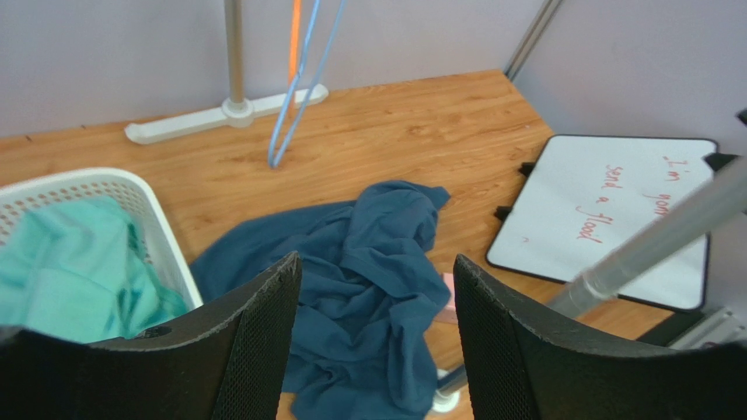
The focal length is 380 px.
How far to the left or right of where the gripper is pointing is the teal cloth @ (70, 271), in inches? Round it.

left 13

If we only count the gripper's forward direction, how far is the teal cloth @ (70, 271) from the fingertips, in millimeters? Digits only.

120

